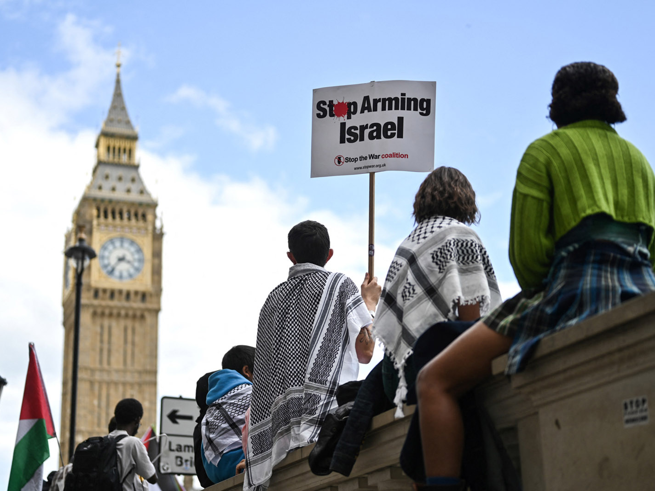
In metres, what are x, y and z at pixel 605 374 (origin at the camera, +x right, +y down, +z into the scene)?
(0.66, 0.30, 2.47)

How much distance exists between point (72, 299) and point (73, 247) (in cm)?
5794

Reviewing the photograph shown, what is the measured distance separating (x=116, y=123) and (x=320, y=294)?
67853mm

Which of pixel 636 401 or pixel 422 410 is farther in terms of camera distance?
pixel 422 410

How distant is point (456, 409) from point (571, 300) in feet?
1.44

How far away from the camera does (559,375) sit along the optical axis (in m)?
2.61

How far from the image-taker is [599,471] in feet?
8.07

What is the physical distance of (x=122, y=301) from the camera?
220ft

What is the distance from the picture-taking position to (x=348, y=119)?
5.65 metres

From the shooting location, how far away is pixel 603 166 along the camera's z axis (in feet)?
9.56

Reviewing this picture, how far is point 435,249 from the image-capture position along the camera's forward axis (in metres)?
3.52

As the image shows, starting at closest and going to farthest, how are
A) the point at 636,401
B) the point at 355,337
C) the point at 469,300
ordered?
the point at 636,401, the point at 469,300, the point at 355,337

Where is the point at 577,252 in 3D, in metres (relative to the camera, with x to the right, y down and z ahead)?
(0.67, 0.02, 2.79)

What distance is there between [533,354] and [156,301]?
66.0m

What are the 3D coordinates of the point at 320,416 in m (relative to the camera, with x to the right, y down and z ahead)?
(-0.03, 0.72, 4.39)

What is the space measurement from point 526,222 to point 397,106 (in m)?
2.71

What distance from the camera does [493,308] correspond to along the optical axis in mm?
3520

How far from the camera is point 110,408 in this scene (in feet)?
223

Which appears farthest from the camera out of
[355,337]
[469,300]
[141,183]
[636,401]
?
[141,183]

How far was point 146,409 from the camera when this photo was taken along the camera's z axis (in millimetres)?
66288

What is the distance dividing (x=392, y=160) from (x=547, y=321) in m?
2.85

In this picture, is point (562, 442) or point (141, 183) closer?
point (562, 442)
